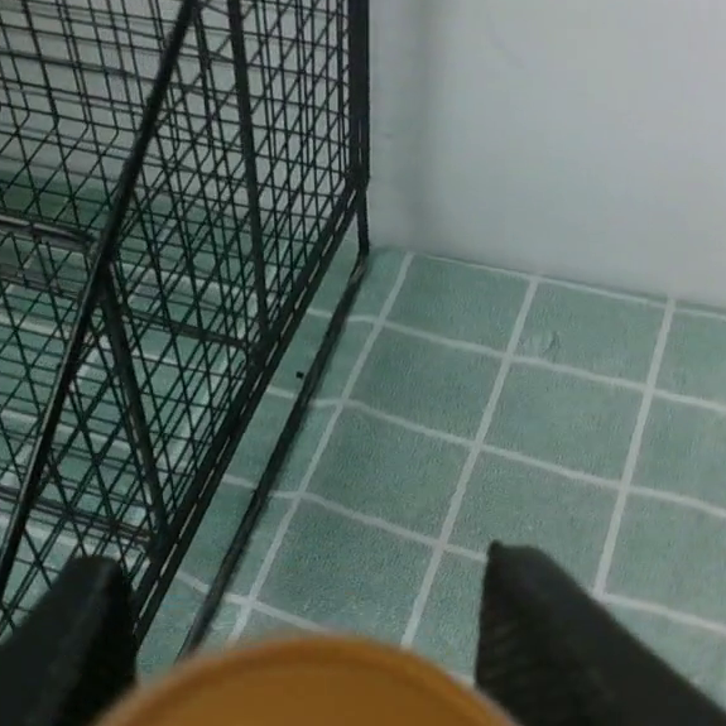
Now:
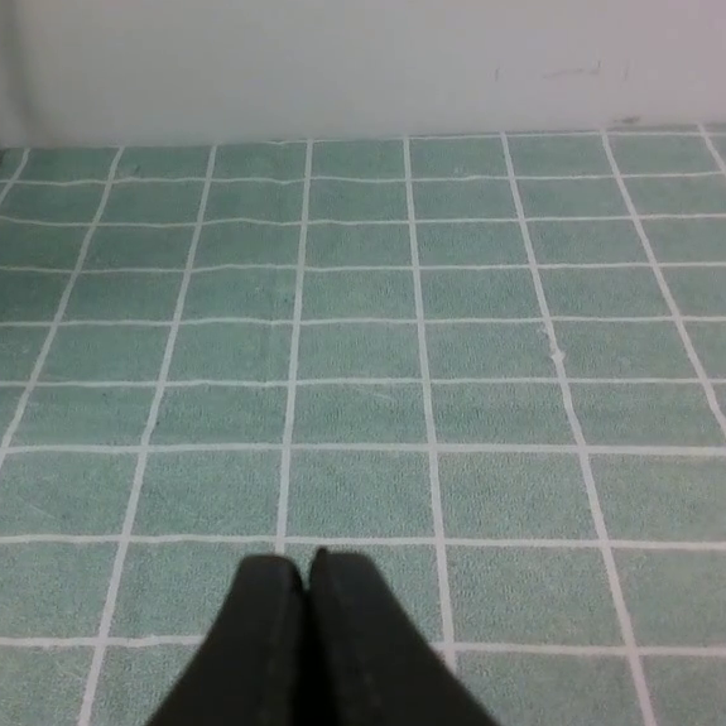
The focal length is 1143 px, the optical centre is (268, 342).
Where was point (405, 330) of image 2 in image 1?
out of view
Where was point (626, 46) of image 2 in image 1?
out of view
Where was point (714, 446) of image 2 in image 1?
out of view
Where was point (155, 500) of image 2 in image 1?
out of view
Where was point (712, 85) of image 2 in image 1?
out of view
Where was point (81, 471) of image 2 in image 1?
out of view
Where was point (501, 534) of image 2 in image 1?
out of view
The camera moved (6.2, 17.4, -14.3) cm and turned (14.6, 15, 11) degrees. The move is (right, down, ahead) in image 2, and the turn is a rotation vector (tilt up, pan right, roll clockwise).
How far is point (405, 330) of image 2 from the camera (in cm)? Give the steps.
In image 1: out of view, so can't triangulate
Depth ≈ 41.3 cm
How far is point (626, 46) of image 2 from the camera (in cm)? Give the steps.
In image 1: out of view, so can't triangulate
Depth ≈ 52.1 cm
